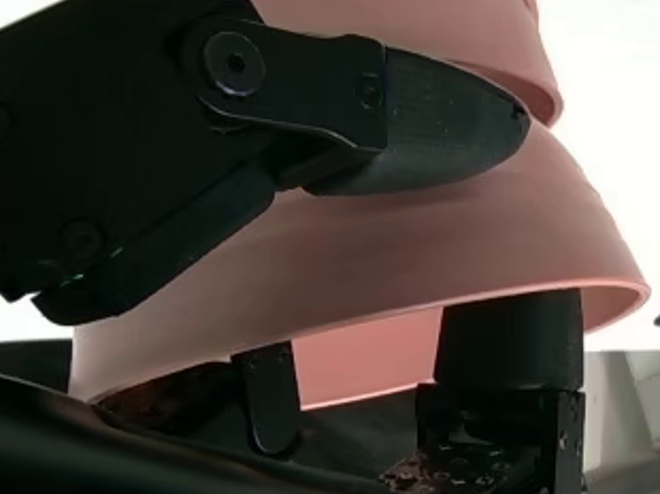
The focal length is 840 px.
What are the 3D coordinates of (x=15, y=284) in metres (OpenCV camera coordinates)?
(-0.027, 0.003, 0.077)

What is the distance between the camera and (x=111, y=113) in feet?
0.27

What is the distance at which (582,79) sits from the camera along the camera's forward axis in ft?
1.18

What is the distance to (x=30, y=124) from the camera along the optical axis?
0.08 metres

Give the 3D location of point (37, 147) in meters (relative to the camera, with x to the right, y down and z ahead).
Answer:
(-0.025, -0.008, 0.079)

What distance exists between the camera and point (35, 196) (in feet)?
0.26

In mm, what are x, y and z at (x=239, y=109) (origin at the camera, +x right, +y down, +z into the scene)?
(-8, -13, 85)

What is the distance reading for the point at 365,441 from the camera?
869 millimetres

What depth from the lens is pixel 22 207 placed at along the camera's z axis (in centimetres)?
7.7

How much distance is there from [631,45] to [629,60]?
10 mm

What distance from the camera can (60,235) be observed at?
0.257 feet

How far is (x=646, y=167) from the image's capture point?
0.44 m

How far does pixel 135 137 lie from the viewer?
0.08 metres
